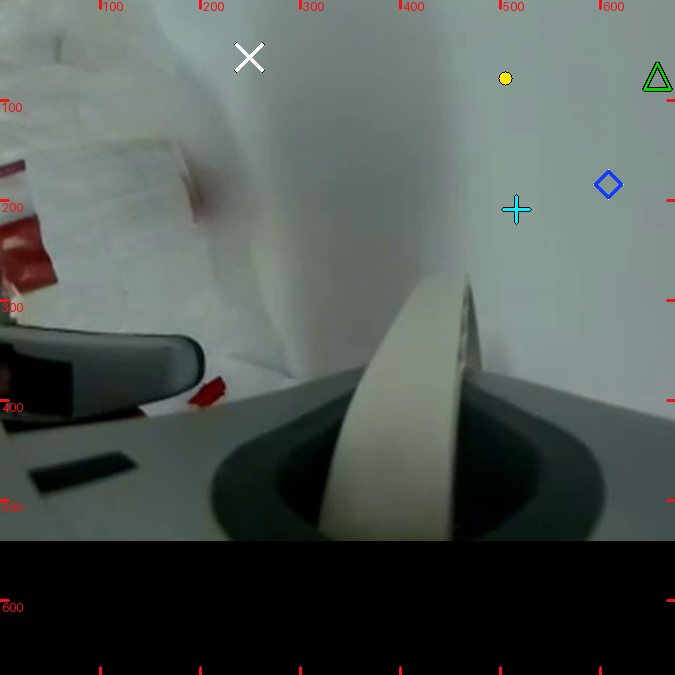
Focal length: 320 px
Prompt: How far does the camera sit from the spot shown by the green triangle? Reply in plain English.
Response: Somewhere near 13.1 cm.

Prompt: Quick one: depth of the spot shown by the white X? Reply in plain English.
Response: Roughly 28.7 cm.

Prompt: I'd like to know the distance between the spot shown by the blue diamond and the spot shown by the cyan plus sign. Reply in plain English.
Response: I get 7.9 cm.

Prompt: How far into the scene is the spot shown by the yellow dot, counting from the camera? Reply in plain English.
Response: Approximately 19.0 cm.

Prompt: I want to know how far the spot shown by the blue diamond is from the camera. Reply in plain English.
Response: 18.2 cm from the camera.

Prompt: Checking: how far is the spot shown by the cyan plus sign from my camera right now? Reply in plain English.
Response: It's roughly 22.6 cm from the lens.

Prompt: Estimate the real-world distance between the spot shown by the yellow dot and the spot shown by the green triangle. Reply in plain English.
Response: About 12.4 cm.

